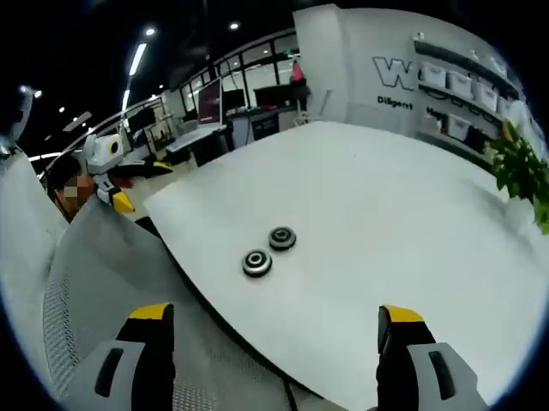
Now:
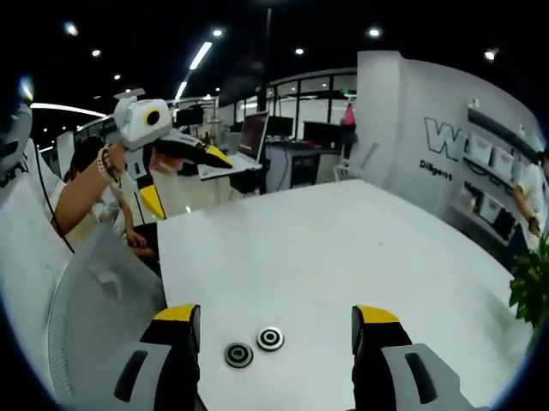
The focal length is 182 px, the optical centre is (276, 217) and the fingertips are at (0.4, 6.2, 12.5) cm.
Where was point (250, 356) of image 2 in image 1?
[267, 258]
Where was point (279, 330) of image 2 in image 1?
[288, 228]
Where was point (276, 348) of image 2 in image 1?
[290, 244]
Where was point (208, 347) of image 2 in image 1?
[223, 265]
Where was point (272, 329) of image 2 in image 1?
[281, 227]
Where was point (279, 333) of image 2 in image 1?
[289, 230]
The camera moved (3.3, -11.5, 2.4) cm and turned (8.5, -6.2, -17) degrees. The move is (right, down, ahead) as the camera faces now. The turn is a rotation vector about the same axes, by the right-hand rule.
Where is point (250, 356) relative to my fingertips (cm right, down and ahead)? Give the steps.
Same point in image 1: (267, 258)
Lens distortion: too large to triangulate
Depth by eye ≈ 21.0 cm
Right of the camera ≈ -3.9 cm
Down from the camera ≈ 20.5 cm
From the fingertips = (right, down, depth) - fingertips = (-3.9, 20.5, 21.0) - (0.4, 6.2, 12.5) = (-4.3, 14.3, 8.5) cm
Between the fingers? no
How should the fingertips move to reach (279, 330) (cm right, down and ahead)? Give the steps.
Same point in image 1: (288, 228)
Lens distortion: too large to triangulate
Depth by eye ≈ 25.2 cm
Right of the camera ≈ 0.4 cm
Down from the camera ≈ 18.2 cm
From the fingertips = (right, down, depth) - fingertips = (0.4, 18.2, 25.2) - (0.4, 6.2, 12.5) = (0.0, 12.0, 12.7) cm
Between the fingers? no
